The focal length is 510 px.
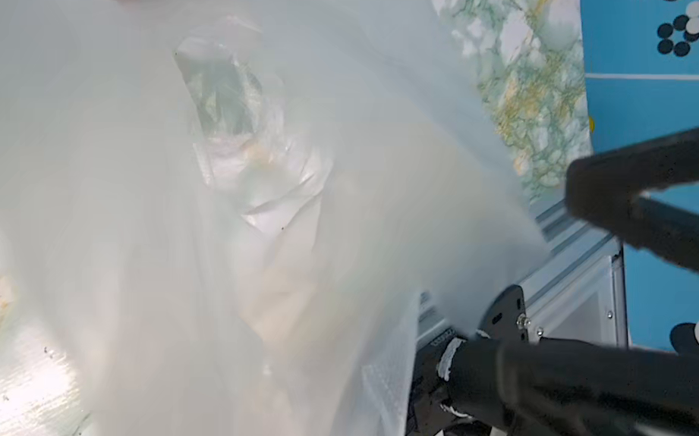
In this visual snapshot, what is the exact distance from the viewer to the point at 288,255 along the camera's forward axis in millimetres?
311

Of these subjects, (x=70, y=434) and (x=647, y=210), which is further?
(x=70, y=434)

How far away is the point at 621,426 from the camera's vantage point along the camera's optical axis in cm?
10.1

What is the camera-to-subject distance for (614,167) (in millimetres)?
133

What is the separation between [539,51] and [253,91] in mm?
336

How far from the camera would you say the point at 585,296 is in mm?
610

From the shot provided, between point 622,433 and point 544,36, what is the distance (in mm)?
480

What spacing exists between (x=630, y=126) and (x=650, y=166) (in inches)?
21.81

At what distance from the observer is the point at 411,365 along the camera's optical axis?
16.06 inches

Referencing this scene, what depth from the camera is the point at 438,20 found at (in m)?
0.42

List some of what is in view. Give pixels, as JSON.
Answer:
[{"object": "bag", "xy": [164, 279]}]

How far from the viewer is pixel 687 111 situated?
0.58m

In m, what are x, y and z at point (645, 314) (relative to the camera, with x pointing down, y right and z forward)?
(0.113, 0.357, 0.678)

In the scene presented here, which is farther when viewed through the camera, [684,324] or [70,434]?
[684,324]

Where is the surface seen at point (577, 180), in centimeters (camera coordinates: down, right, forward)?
(-0.9, 5.7, 13.9)

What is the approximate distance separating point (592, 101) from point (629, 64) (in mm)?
53

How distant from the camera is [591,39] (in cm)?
61.8
